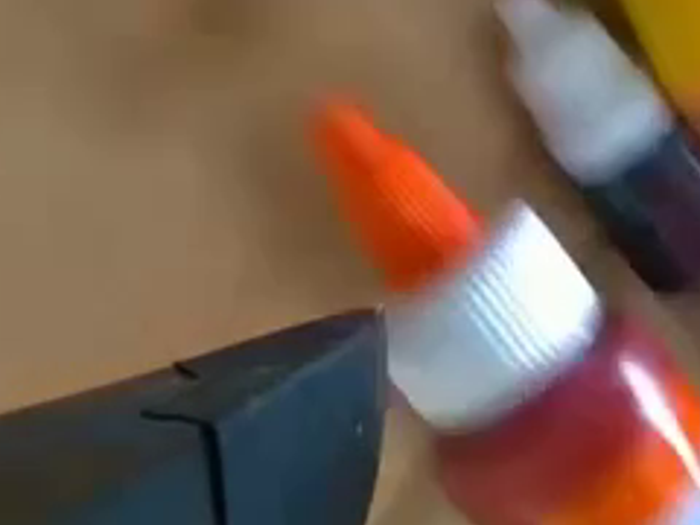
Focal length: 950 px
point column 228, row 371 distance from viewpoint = 3.3 inches
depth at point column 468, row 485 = 4.4 inches
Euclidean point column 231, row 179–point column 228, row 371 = 2.0 inches
